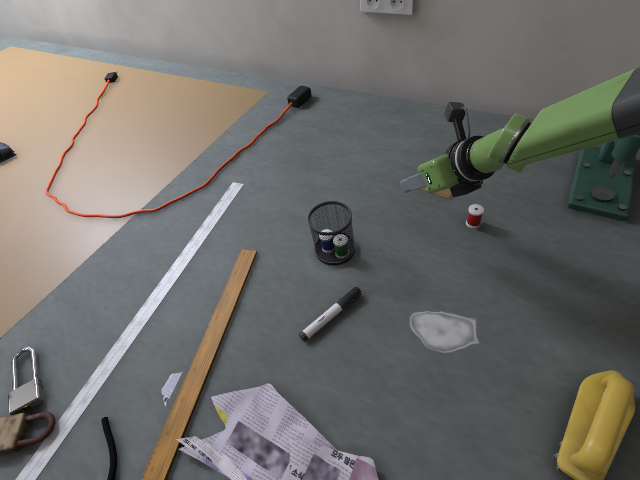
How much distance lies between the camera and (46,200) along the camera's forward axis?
3.410 ft

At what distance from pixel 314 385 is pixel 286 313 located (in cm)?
14.4

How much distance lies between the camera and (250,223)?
88.0 centimetres

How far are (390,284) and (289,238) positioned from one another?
0.238m

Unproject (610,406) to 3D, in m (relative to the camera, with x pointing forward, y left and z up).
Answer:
(0.475, -0.350, -0.200)

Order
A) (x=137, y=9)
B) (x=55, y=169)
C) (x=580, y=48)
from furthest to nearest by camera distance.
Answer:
(x=137, y=9) → (x=55, y=169) → (x=580, y=48)

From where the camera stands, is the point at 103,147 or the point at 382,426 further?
the point at 103,147

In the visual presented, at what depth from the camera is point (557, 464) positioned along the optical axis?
514 mm

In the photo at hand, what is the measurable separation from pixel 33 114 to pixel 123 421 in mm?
1246

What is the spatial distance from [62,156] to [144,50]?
2.348 feet

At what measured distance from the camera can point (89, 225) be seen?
3.117ft

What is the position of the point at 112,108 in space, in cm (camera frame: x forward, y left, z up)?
(132.3, 69.5, 44.1)

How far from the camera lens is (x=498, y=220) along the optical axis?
789 millimetres

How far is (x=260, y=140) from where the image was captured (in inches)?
42.68

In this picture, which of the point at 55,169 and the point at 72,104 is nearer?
the point at 55,169

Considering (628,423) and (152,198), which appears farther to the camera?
(152,198)

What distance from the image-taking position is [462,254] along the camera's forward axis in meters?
0.748

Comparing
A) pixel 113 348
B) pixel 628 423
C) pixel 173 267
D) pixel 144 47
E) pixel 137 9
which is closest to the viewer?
pixel 628 423

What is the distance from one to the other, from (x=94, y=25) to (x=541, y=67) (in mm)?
1728

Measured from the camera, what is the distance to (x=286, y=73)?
1344 millimetres

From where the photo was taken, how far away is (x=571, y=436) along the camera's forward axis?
50.1cm

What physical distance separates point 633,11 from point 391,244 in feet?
2.209

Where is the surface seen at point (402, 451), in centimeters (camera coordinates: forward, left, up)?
(54.8, -11.5, -29.4)
